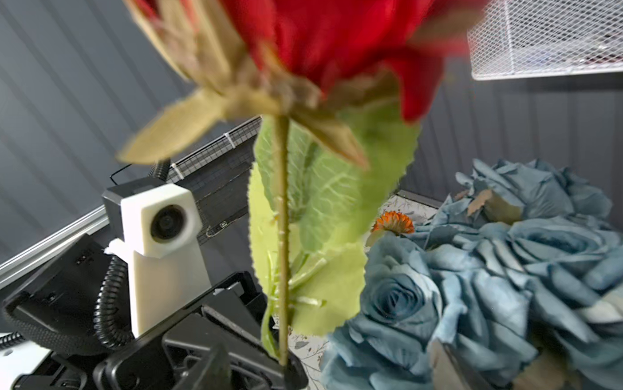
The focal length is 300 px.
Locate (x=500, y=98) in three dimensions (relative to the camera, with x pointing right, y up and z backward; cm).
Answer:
(34.3, 16.4, -51.0)

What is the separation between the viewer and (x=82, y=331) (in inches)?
8.51

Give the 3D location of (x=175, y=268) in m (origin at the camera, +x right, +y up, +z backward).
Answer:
(-0.083, -0.042, -0.192)

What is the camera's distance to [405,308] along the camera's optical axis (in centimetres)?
12.6

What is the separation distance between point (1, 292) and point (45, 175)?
0.706 ft

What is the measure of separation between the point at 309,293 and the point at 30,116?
2.152 feet

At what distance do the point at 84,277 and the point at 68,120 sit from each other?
0.475m

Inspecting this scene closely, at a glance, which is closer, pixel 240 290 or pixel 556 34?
pixel 240 290

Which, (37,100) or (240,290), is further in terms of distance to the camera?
(37,100)

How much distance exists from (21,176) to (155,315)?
560 millimetres

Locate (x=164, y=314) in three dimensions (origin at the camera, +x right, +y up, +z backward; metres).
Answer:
(-0.090, -0.069, -0.194)

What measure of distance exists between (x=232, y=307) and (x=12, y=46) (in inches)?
24.24

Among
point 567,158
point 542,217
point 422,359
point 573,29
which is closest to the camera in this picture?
point 422,359

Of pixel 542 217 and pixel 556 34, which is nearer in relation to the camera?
pixel 542 217

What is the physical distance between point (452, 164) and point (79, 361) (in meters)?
0.718

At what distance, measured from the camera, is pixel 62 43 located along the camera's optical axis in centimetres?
53.9

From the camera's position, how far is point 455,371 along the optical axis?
78 mm

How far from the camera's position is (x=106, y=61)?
0.571 meters

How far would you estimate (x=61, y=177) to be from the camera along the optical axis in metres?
0.584

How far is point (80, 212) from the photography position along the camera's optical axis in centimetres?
60.9

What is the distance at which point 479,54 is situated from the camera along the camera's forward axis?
0.379 m

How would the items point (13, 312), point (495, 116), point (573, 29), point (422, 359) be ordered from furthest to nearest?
point (495, 116), point (573, 29), point (13, 312), point (422, 359)

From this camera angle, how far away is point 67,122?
56.8 cm
